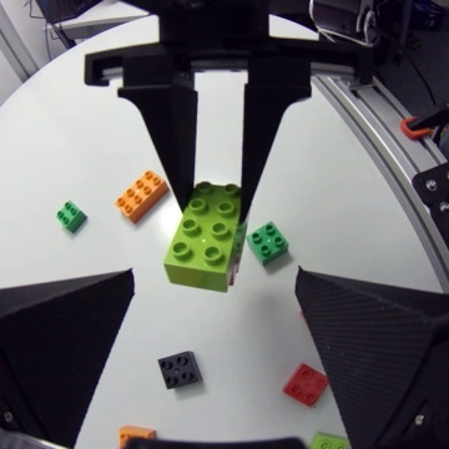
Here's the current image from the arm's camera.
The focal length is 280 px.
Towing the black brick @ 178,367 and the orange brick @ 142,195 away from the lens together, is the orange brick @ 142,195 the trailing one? no
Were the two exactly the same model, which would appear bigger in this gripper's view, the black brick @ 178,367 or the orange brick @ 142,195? the black brick
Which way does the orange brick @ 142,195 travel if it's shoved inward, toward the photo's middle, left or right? right
